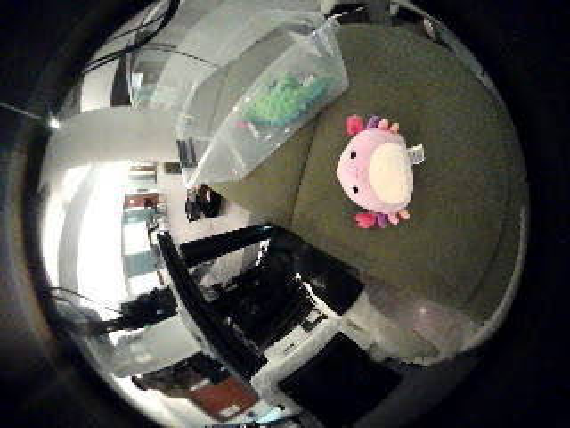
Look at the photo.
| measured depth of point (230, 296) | 17.2 in. |
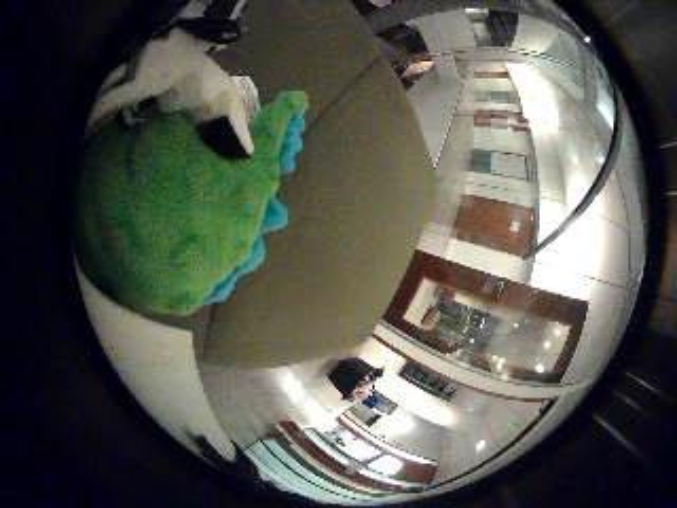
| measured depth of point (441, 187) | 83.1 in. |
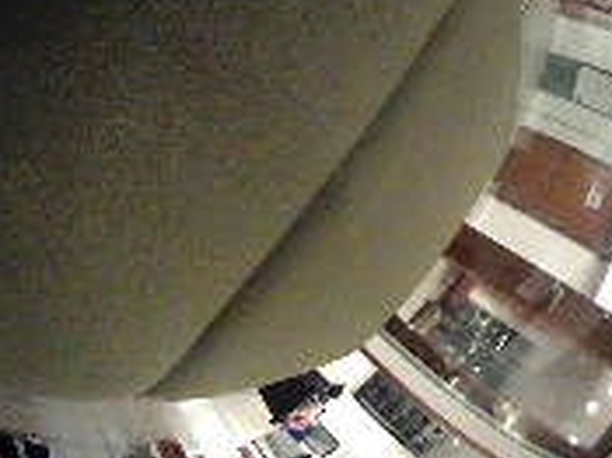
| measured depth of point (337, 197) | 7.5 in. |
